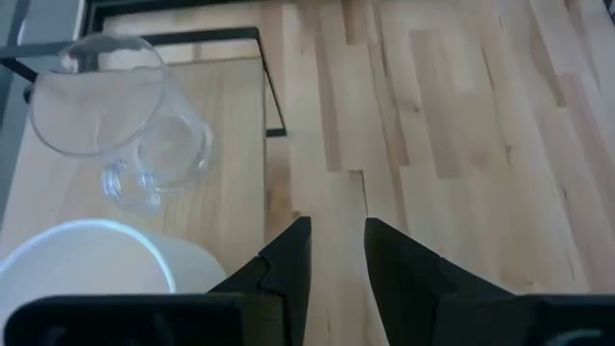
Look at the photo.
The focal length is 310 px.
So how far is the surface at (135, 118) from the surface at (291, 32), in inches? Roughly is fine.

Best guess: 11 inches.

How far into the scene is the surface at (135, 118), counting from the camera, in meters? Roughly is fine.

About 0.25 meters.

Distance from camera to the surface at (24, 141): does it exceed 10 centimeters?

yes

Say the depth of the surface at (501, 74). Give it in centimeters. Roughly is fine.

Roughly 41 centimeters from the viewpoint.

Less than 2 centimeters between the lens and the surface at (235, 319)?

no

